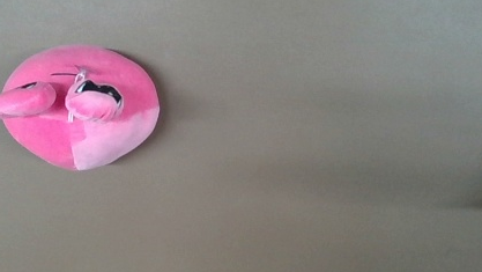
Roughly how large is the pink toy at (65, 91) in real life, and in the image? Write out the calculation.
Real size: about 15.0 cm
Edges: (31, 57), (126, 152)
Size in the image = sqrt((126 - 31)^2 + (152 - 57)^2) = 134 px
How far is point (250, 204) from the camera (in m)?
0.625
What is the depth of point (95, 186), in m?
0.638
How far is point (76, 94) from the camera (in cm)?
43.0
